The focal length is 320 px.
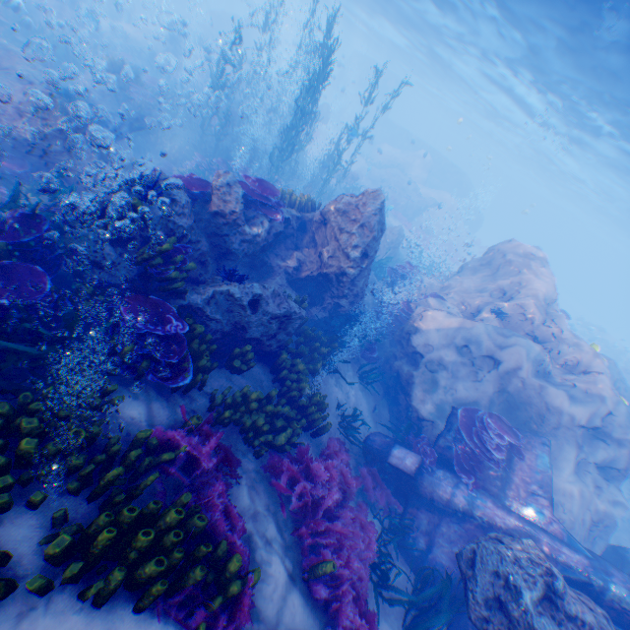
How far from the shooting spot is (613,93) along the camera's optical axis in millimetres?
15398

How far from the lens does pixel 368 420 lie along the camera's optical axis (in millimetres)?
10570

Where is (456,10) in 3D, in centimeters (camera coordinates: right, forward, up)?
(833, 1858, 1797)

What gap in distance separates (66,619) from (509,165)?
86861mm

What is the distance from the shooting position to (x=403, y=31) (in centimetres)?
2997

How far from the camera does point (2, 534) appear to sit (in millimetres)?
3055

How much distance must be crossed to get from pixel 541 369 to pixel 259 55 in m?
22.2

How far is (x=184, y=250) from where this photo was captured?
238 inches

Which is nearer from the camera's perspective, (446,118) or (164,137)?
(164,137)

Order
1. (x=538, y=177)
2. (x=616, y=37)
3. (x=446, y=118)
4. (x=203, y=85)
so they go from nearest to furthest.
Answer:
(x=616, y=37) < (x=203, y=85) < (x=538, y=177) < (x=446, y=118)

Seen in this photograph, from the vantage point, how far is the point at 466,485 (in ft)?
26.2

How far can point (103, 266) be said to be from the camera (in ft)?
17.5

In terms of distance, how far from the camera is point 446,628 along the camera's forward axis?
235 inches

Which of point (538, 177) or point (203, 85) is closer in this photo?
point (203, 85)

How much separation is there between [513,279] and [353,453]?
10.4 m

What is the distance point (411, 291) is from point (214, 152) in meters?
11.9

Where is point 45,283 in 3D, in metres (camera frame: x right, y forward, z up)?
(-3.83, 4.48, 0.44)

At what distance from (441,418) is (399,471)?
2233 millimetres

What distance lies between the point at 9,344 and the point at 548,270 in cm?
1742

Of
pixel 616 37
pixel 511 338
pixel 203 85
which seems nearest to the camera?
pixel 511 338

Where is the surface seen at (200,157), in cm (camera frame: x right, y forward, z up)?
(-532, 1462, 733)

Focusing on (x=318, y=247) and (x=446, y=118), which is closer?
(x=318, y=247)

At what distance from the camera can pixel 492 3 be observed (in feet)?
50.4
